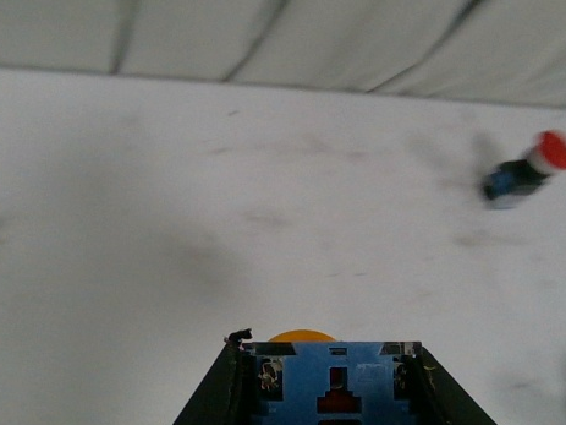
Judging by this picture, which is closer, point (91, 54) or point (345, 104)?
point (91, 54)

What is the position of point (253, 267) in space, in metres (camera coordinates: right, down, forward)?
(-0.019, 0.037, 0.321)

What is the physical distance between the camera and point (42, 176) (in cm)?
29.9

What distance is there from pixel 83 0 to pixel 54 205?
11.9cm

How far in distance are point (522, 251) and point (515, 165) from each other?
74 mm

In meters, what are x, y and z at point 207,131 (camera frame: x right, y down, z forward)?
(-0.056, -0.059, 0.361)

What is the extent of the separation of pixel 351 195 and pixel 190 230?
0.133 meters

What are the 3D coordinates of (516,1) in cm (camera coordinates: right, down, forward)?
(16.5, -14.8, 35.3)

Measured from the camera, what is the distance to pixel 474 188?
0.438m

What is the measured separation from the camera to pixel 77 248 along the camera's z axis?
28.5cm

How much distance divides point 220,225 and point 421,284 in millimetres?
157

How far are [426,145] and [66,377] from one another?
0.343m

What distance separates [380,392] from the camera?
86 mm

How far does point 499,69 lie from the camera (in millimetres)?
442

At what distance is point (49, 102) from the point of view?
1.069ft

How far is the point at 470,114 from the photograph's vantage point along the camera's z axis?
1.595ft

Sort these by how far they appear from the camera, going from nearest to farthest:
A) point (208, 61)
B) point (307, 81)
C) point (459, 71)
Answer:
point (208, 61) → point (307, 81) → point (459, 71)

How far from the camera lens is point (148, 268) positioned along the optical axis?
11.59 inches

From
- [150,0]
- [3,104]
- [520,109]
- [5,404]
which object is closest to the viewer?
[5,404]

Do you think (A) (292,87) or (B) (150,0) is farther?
(A) (292,87)

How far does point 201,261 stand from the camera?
0.309 m

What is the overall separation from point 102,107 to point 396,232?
9.23 inches

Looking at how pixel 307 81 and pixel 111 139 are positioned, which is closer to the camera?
pixel 111 139
